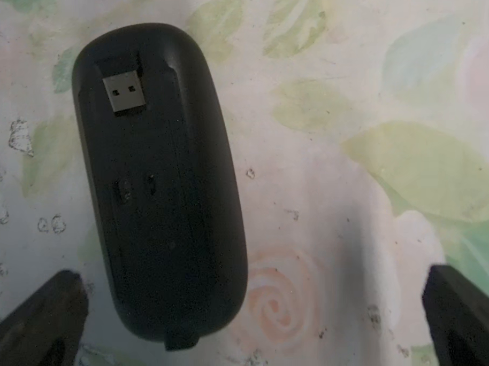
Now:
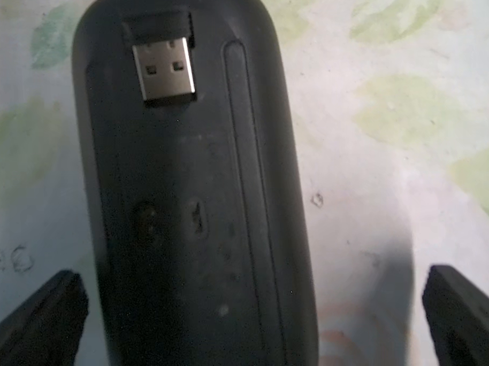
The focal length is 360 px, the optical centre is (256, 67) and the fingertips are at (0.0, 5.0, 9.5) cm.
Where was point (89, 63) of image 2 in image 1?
[80, 90]
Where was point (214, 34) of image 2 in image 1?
[154, 65]
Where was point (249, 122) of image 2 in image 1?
[181, 122]
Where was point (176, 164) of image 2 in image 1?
[136, 153]
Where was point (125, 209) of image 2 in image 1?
[107, 182]
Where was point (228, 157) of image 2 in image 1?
[168, 147]
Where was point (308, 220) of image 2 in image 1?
[241, 188]
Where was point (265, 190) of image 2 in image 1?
[193, 166]
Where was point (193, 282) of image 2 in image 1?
[152, 229]
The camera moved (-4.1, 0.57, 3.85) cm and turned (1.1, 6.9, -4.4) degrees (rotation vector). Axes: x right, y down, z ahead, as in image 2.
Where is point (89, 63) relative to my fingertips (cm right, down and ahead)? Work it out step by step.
Same point in image 1: (80, 90)
Lens distortion: small
Without the rotation = (80, 90) rotated by (-1.1, -6.9, 4.4) degrees = (21, 83)
Disparity in x = 21 - 89 = -68 px
Pixels from centre = 21 - 256 = -235 px
Depth = (focal length * move right - pixels from centre * move ahead) / disparity = (360 * (-4.1) - (-235) * 3.85) / (-68) = (-1476 - (-904.75)) / (-68) = -571.25 / (-68) = 8.4 cm
Right of the camera = (x - centre x) * depth / focal length = (89 - 256) * 8.4 / 360 = -3.9 cm
Down from the camera = (y - centre y) * depth / focal length = (63 - 67) * 8.4 / 360 = -0.1 cm
Offset = (right, down, depth) - fingertips = (-3.9, -0.1, 8.4) - (0.0, 5.0, 9.5) = (-3.9, -5.1, -1.1) cm
Between the fingers? no
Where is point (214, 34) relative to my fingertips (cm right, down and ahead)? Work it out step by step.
Same point in image 1: (154, 65)
Lens distortion: small
Without the rotation = (154, 65) rotated by (-1.1, -6.9, 4.4) degrees = (106, 62)
Disparity in x = 106 - 214 = -108 px
Pixels from centre = 106 - 256 = -150 px
Depth = (focal length * move right - pixels from centre * move ahead) / disparity = (360 * (-4.1) - (-150) * 3.85) / (-108) = (-1476 - (-577.5)) / (-108) = -898.5 / (-108) = 8.3 cm
Right of the camera = (x - centre x) * depth / focal length = (214 - 256) * 8.3 / 360 = -1.0 cm
Down from the camera = (y - centre y) * depth / focal length = (34 - 67) * 8.3 / 360 = -0.8 cm
Offset = (right, down, depth) - fingertips = (-1.0, -0.8, 8.3) - (0.0, 5.0, 9.5) = (-1.0, -5.8, -1.2) cm
Between the fingers? no
